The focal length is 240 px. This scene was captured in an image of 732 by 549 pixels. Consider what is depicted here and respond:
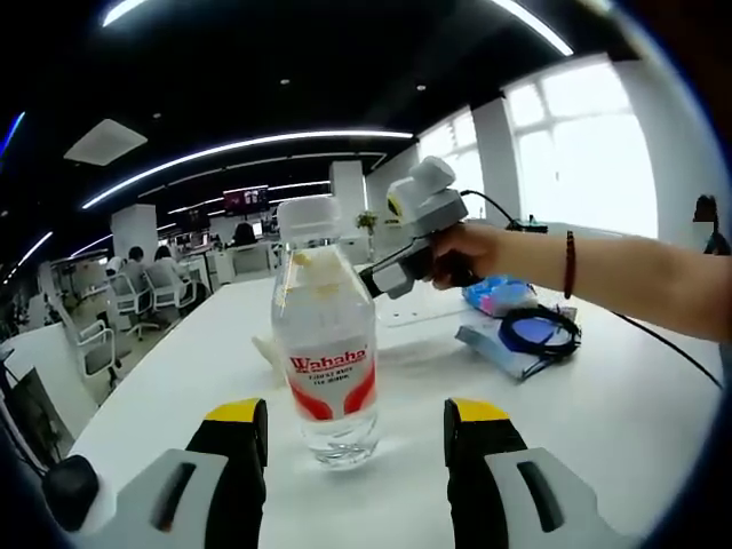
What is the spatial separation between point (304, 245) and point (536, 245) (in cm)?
23.2

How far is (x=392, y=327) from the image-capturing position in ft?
1.254

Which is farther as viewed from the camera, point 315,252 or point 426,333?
point 426,333

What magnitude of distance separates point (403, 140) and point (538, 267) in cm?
562.8

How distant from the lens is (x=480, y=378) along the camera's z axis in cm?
22.9

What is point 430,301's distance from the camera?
1.598 feet

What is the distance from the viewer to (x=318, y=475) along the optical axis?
0.450ft

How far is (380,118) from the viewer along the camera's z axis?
143.61 inches

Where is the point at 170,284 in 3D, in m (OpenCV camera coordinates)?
(-2.509, -0.070, 2.443)

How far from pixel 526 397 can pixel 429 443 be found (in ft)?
0.371

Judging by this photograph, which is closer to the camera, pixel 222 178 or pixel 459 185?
pixel 459 185

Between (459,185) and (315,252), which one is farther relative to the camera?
(459,185)

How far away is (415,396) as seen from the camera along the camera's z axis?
22.0cm

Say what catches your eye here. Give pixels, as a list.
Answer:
- white table [595,423]
- water bottle [325,333]

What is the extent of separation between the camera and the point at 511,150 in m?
2.238

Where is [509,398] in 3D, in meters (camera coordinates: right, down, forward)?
(0.146, 0.107, 0.187)

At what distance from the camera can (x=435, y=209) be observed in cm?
21.9

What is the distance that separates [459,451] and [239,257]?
2656 millimetres
